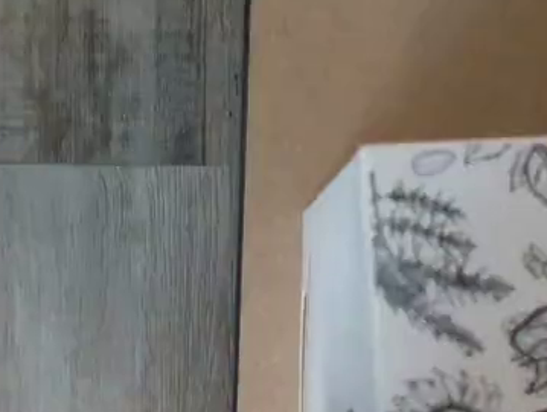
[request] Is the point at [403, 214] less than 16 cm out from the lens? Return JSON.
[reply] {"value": true}
